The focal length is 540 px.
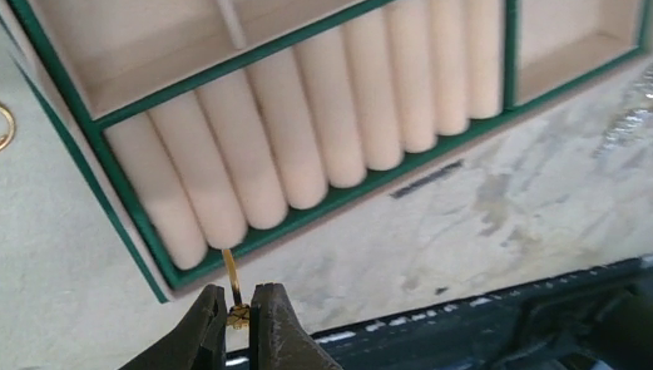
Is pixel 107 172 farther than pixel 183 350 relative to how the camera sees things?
Yes

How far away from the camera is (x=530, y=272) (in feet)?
1.33

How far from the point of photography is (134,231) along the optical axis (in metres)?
0.17

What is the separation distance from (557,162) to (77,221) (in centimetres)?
28.5

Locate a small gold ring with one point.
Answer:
[229, 270]

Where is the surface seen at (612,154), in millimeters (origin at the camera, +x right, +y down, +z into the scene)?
(189, -20, 376)

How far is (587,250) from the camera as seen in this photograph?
0.42 metres

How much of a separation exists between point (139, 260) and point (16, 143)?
7.0 cm

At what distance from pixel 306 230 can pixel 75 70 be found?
95mm

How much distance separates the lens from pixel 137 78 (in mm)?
153

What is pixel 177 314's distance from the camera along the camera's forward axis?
0.27 m

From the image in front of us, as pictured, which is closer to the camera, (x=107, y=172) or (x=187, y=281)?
(x=107, y=172)

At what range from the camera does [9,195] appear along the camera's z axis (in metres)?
0.20

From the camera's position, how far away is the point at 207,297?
0.13 meters

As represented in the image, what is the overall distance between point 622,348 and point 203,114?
39.9 cm

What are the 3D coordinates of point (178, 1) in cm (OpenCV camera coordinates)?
(-4.4, -5.4, 15.7)

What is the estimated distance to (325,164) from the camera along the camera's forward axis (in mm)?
198

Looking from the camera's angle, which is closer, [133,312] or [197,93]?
[197,93]
